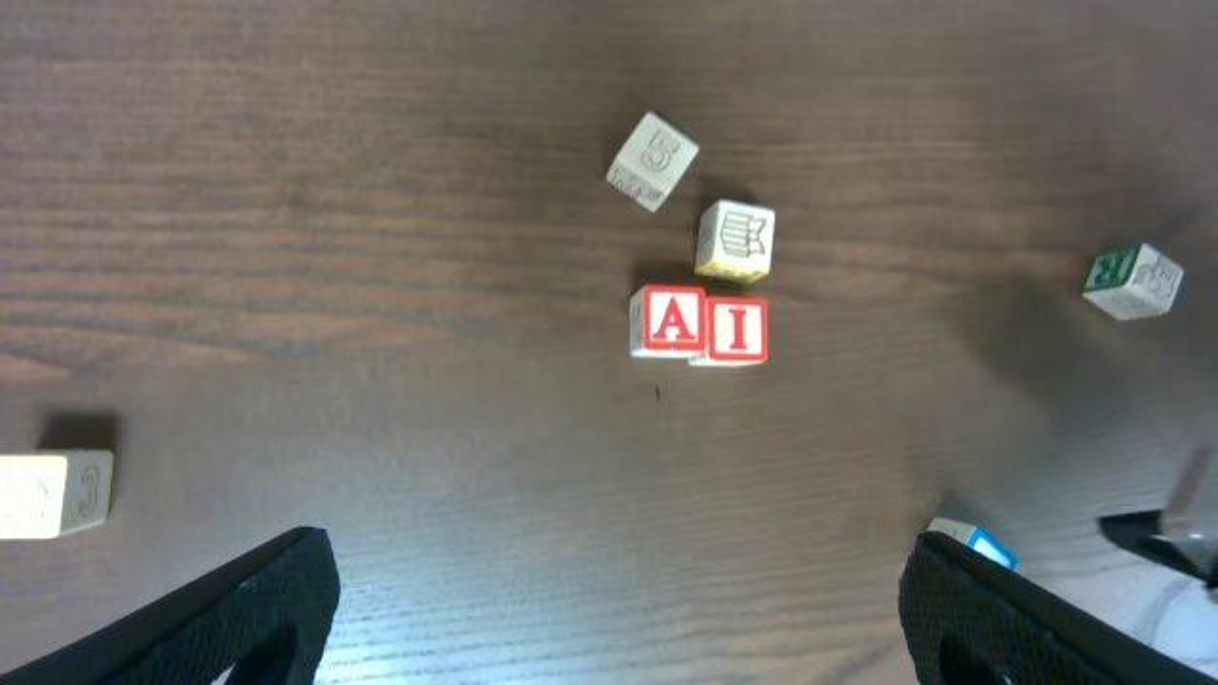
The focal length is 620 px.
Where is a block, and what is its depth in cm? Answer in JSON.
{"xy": [1131, 286], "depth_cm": 33.6}
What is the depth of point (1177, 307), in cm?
37.9
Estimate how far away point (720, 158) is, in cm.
32.8
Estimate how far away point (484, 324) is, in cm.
29.5
